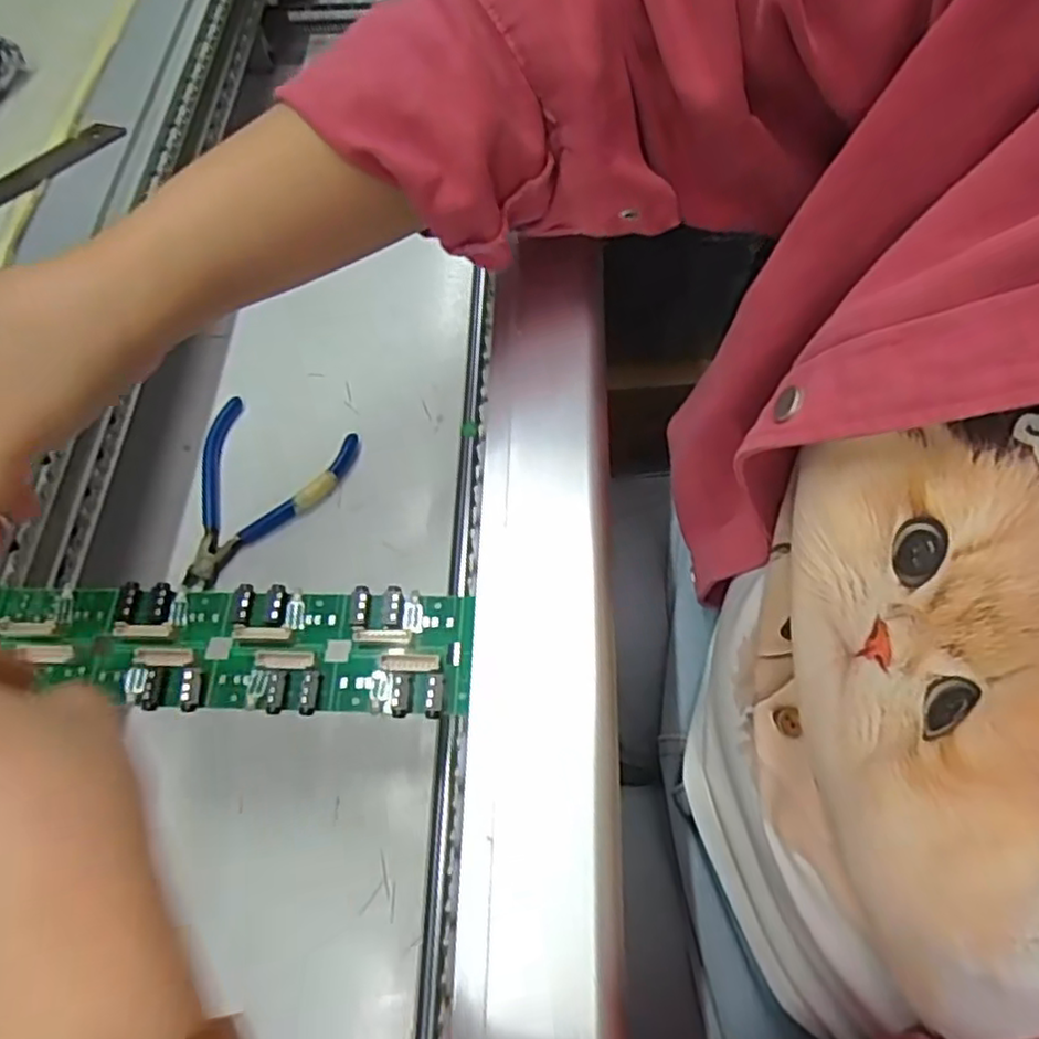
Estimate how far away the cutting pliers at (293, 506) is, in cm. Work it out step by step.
Edges: (242, 402), (185, 587)
Real size parallel to the image plane ≈ 10.4 cm
Apparent size = √((242 - 185)² + (587 - 402)²) = 194 px
Focal length ≈ 760 px
Depth = focal length × real size / apparent size = 760 × 10.4 / 194 = 40.7 cm
